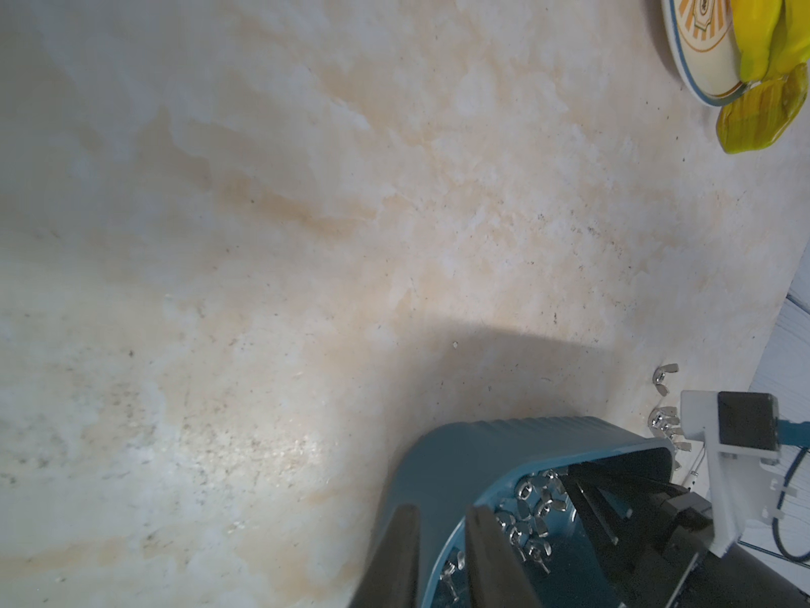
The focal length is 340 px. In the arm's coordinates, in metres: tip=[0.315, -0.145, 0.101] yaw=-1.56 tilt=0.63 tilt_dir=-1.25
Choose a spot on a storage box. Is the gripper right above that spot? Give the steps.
Storage box: pixel (461, 463)
Going straight down, the gripper lands at: (326, 383)
Gap right in the image ≈ 0.051 m
Gap up in the image ≈ -0.040 m
Image right, in the arm's axes = (cos(yaw), sin(yaw)) = (cos(-1.56), sin(-1.56)) = (0.011, -1.000)
Image up, in the arm's axes = (-sin(yaw), cos(yaw)) = (1.000, 0.011)
Move = gap right × image right + gap up × image up = 0.051 × (0.011, -1.000) + (-0.040) × (1.000, 0.011) = (-0.039, -0.051) m
Goal = tip + move = (0.315, -0.145) + (-0.039, -0.051) = (0.276, -0.196) m
Length of the move = √((-0.039)² + (-0.051)²) = 0.064 m
Lined up (within 0.02 m)? 0.064 ≥ 0.02, so no
